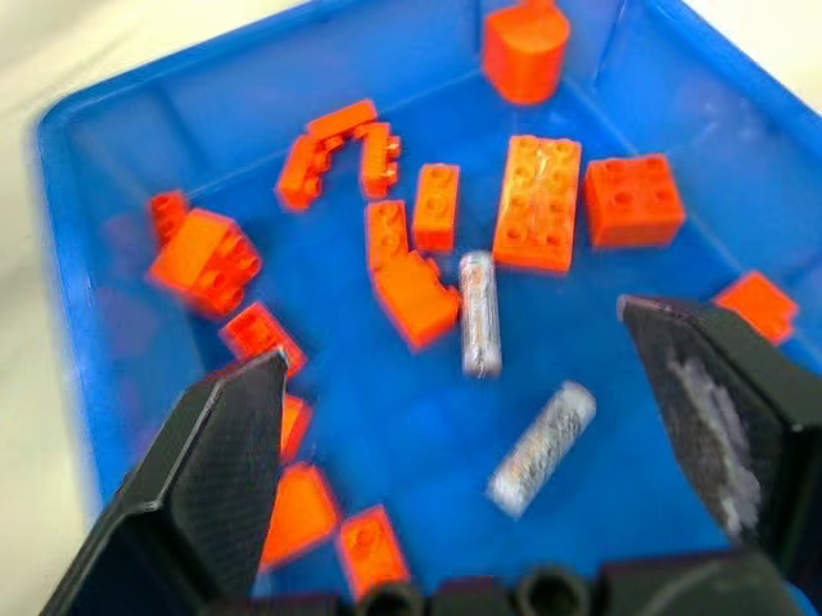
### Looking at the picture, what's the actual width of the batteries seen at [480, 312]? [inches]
0.5 inches or so.

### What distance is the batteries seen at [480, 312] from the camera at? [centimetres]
It's 19.2 centimetres away.

